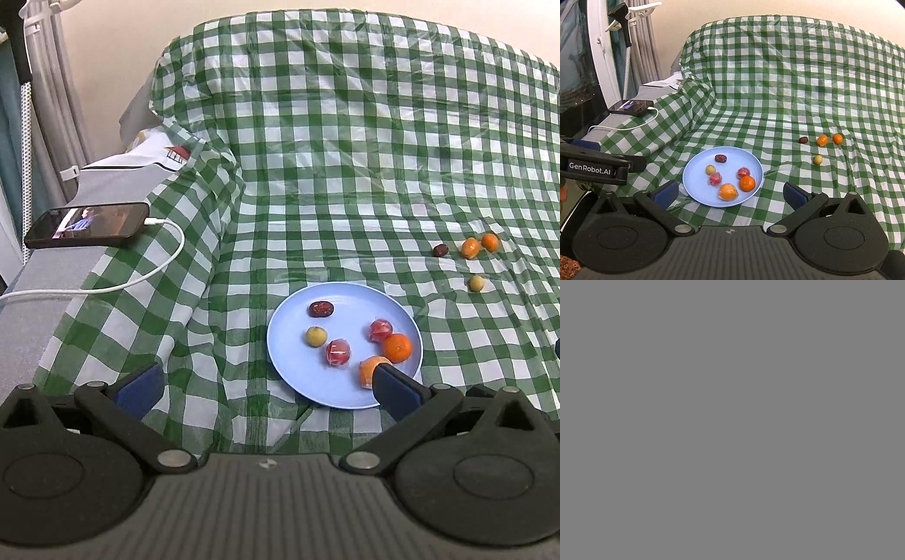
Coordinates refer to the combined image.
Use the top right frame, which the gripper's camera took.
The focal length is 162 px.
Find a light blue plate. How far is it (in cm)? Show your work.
Pixel: (697, 193)
Opposite edges: (683, 184), (762, 169)
Span in the image = √((762 - 683)² + (184 - 169)²) = 80 px
Real span ≈ 19.4 cm
Depth = focal length × real span / span in the image = 162 × 19.4 / 80 = 39.3 cm
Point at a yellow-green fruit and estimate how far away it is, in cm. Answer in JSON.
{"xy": [817, 159], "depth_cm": 40.5}
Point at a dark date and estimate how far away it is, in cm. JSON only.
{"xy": [720, 158], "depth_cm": 43.6}
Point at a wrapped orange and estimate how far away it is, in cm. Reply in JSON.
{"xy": [728, 192], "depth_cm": 33.2}
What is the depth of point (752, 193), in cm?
34.3
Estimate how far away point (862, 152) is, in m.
0.407
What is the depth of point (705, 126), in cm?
59.8
